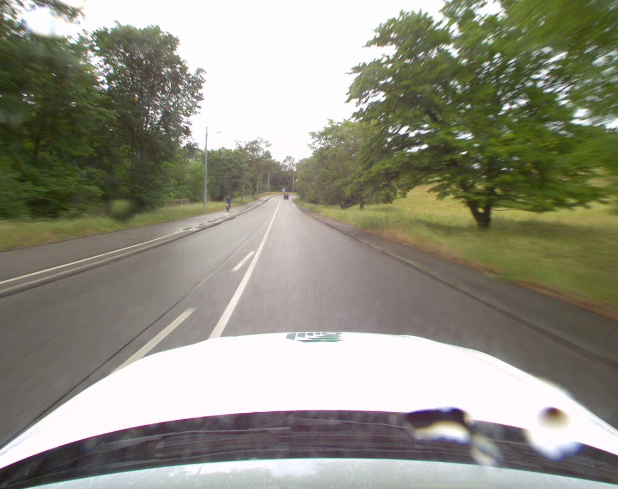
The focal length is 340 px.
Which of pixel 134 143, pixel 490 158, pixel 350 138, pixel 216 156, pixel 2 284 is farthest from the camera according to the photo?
pixel 216 156

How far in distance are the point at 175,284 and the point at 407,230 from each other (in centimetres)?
893

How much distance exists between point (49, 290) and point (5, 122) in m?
12.3

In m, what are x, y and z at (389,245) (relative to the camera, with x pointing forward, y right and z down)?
(11.50, 2.71, 0.01)

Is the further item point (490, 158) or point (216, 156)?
point (216, 156)

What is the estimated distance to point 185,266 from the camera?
8.57 metres

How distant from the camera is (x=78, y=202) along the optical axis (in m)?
18.7

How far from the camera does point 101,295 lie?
5917mm

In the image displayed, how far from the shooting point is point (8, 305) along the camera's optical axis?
5502 mm

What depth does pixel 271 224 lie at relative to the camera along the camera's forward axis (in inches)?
930

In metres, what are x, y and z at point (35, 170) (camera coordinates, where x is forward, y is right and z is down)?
(15.96, -13.02, -3.49)

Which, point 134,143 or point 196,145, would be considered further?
point 196,145

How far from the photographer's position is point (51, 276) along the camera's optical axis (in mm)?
7158

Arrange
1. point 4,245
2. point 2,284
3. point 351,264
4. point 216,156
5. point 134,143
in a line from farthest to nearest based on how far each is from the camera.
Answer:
point 216,156 → point 134,143 → point 4,245 → point 351,264 → point 2,284

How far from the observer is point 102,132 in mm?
28829

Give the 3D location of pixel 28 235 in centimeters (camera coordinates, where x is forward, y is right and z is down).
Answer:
(1077, -879, -29)

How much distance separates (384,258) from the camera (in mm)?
9576

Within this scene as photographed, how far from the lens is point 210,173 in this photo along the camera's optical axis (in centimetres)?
5870

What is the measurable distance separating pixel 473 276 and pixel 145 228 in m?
15.2

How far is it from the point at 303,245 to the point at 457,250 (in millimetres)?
5299

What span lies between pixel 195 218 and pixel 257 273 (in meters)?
19.9

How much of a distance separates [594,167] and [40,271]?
1090 cm

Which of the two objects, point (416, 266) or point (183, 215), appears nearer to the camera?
point (416, 266)
